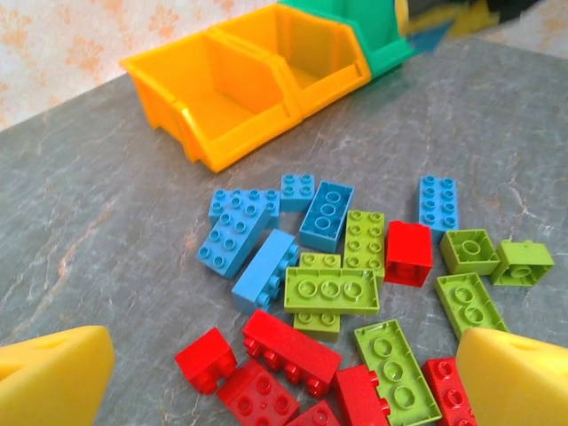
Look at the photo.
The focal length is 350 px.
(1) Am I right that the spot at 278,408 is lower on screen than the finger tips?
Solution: Yes.
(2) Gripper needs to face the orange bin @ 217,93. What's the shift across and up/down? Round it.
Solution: Left by 9 cm, then up by 1 cm.
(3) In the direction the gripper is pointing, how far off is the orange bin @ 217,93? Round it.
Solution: 43 cm.
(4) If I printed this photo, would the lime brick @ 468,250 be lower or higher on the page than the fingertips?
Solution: Higher.
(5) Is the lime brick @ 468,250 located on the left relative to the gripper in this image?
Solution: No.
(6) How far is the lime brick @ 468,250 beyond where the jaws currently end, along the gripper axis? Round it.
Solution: 17 cm.
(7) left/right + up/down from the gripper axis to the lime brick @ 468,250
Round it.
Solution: Right by 15 cm, then down by 8 cm.
